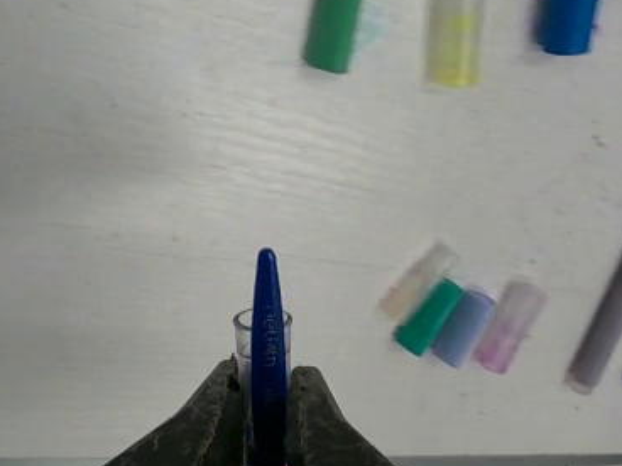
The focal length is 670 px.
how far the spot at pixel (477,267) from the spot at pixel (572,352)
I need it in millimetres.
approximately 80 mm
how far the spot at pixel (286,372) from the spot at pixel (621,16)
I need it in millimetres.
approximately 184 mm
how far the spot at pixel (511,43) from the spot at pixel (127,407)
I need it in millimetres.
approximately 182 mm
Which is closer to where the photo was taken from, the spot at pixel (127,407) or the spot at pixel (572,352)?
the spot at pixel (127,407)
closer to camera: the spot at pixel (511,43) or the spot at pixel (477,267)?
the spot at pixel (511,43)
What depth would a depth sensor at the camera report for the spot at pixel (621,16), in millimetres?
approximately 232 mm
